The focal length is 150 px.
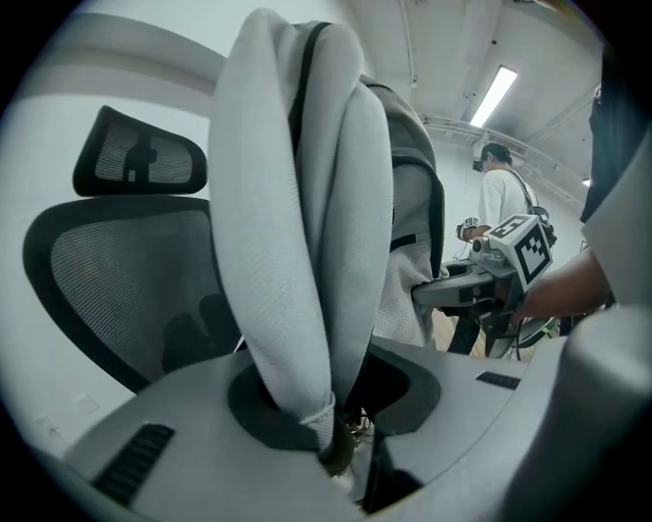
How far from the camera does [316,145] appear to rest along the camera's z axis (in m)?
0.067

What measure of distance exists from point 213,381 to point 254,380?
0.020m

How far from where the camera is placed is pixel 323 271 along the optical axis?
78 mm

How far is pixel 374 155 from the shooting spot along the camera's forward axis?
6.2 centimetres

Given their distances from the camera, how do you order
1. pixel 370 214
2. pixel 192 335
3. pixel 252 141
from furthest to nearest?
1. pixel 192 335
2. pixel 370 214
3. pixel 252 141

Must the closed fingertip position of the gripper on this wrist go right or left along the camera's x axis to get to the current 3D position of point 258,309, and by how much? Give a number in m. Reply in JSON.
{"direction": "left", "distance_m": 0.035}

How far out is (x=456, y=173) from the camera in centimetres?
234.0

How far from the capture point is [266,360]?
2.39 inches

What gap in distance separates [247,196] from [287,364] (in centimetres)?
7.2

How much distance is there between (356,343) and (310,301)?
0.038 m

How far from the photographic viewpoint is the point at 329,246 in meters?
0.075

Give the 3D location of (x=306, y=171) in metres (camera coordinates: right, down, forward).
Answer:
(-0.011, -0.046, 0.072)

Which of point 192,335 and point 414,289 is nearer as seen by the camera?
point 414,289

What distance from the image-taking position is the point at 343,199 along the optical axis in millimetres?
68

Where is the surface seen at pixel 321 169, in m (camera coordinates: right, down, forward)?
(-0.003, -0.045, 0.070)

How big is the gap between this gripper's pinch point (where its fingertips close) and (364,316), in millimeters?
46

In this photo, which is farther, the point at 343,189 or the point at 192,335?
the point at 192,335

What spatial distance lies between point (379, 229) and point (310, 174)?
4.4 centimetres

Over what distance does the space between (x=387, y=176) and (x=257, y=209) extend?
6.0 centimetres

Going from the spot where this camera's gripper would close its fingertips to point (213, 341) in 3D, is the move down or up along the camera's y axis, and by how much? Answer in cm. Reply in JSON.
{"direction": "down", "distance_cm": 18.7}

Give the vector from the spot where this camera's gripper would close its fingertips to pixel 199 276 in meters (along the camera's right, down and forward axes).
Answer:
(-0.376, -0.006, 0.258)

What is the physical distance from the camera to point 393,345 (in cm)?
8.6

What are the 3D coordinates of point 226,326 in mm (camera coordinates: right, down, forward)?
(-334, 221, 436)

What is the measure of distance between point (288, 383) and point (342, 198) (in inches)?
3.70

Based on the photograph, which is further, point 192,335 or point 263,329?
point 192,335

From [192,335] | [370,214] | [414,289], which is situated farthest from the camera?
[192,335]

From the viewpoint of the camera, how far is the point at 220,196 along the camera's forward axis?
49mm
